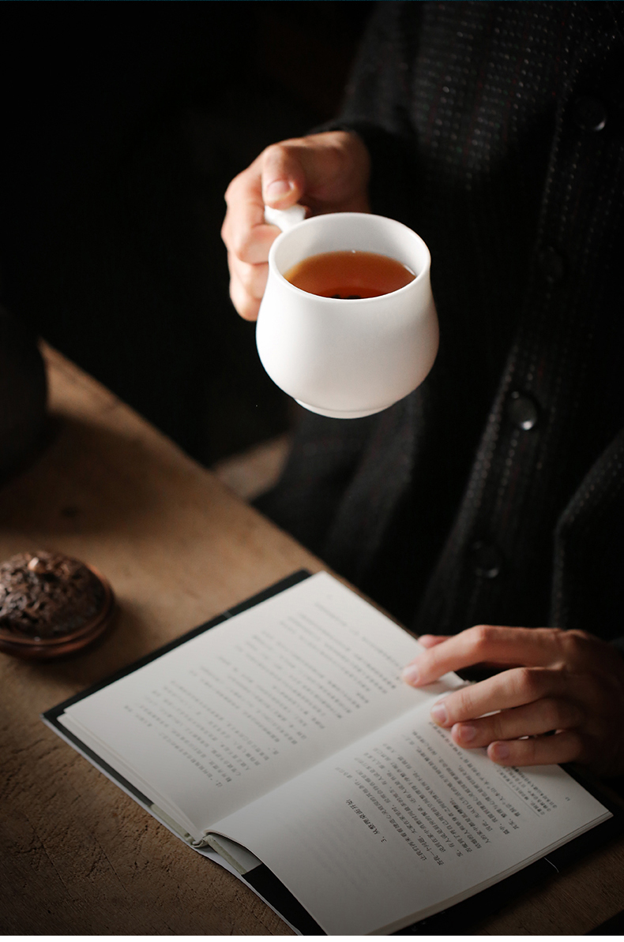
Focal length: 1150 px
larger in reality the cup rim at (347, 300) or the cup foot at (340, 413) = The cup rim.
distance from camera to the cup rim at (347, 300) = 521 mm.
